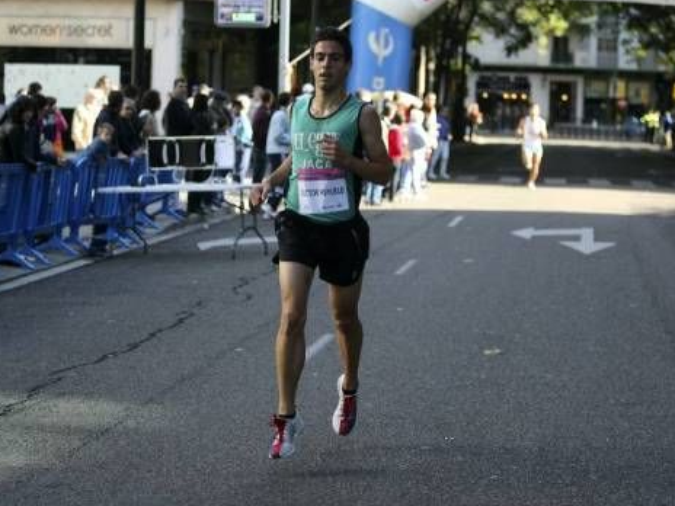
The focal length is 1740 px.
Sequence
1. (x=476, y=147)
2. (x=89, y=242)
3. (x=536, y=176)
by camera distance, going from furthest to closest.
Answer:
(x=476, y=147) → (x=536, y=176) → (x=89, y=242)

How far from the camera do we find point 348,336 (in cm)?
771

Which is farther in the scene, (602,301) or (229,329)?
(602,301)

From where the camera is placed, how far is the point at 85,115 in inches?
883

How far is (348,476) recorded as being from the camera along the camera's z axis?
23.0ft

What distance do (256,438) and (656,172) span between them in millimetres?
40755

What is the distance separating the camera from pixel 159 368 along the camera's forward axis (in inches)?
393

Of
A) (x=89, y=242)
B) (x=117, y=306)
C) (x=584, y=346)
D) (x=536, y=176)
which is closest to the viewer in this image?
(x=584, y=346)

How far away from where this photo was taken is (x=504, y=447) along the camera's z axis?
25.1 ft

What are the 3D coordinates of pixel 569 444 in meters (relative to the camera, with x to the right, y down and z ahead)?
(1.04, 0.85, 7.77)

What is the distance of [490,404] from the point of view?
8.82 metres

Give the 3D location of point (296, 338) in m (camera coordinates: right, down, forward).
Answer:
(-0.18, 0.36, 7.39)

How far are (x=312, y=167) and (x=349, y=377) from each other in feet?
3.22

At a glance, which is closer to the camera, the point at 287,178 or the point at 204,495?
the point at 204,495

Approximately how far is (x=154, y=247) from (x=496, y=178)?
21.7 m

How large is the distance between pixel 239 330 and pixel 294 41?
122 feet

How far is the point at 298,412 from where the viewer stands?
8.56m

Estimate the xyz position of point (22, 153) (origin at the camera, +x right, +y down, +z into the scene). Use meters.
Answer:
(-2.93, -0.93, 16.10)

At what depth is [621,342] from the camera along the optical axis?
1152 centimetres

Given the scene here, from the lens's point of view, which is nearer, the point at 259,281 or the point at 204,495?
the point at 204,495

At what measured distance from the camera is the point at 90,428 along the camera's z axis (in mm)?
8005

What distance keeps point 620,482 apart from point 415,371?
119 inches

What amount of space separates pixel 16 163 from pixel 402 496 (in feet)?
32.6
